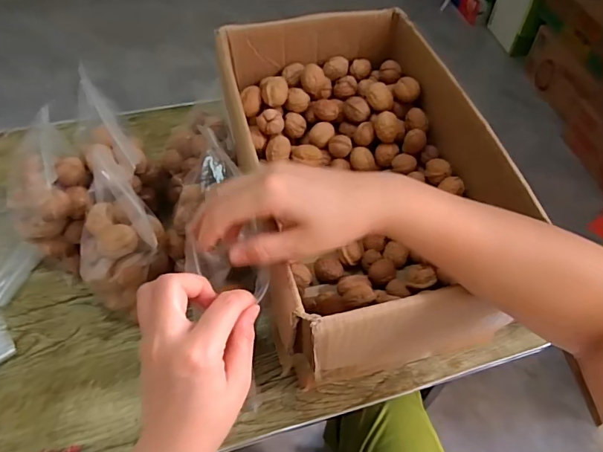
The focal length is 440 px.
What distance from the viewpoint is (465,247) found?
31.0cm

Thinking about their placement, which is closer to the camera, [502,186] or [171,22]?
[502,186]

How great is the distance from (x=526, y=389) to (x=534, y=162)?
109.3 centimetres

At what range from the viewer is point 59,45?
87.83 inches

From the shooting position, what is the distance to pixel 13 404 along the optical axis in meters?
0.488

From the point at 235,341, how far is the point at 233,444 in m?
0.198

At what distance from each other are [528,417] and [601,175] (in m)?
1.125

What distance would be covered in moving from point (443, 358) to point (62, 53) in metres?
2.347

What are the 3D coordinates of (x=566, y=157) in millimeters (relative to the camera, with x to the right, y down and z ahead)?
(1090, -273, 1711)

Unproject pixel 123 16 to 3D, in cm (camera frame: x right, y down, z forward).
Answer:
(-81.5, -97.4, 226.1)

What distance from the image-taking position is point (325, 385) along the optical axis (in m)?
0.488

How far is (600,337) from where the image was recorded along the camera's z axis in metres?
0.288

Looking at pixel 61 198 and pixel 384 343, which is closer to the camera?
pixel 384 343

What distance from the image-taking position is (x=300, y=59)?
2.040ft

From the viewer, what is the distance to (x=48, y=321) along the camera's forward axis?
1.789ft

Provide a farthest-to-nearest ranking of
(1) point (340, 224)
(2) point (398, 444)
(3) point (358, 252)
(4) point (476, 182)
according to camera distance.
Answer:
(2) point (398, 444), (3) point (358, 252), (4) point (476, 182), (1) point (340, 224)

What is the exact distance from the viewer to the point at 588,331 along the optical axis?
11.50 inches

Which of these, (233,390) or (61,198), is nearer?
(233,390)

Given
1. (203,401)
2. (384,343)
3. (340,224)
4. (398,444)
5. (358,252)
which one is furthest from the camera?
(398,444)

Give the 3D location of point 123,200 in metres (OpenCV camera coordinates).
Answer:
(-0.174, -0.023, 0.466)

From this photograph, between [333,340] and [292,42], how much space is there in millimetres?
426

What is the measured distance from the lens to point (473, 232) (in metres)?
0.309

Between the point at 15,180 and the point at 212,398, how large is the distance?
39.5cm
